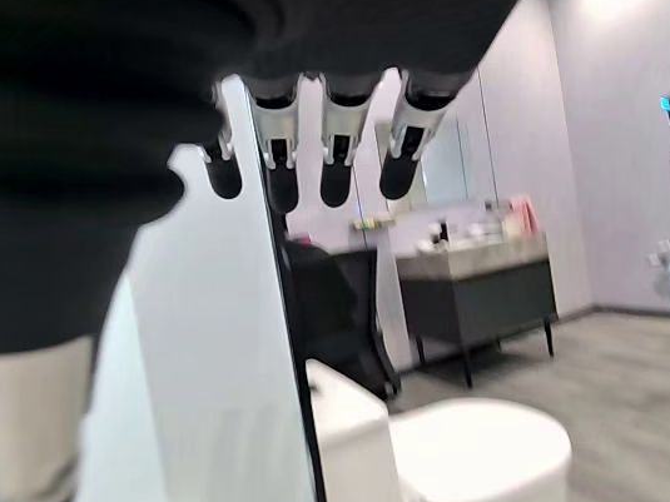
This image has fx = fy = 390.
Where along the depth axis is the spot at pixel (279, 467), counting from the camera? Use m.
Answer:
The spot at pixel (279, 467) sits about 0.272m away.
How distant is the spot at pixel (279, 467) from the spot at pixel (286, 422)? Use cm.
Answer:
Looks like 3.0cm.
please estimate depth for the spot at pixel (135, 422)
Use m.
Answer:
0.233m.
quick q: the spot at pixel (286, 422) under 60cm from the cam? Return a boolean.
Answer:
True
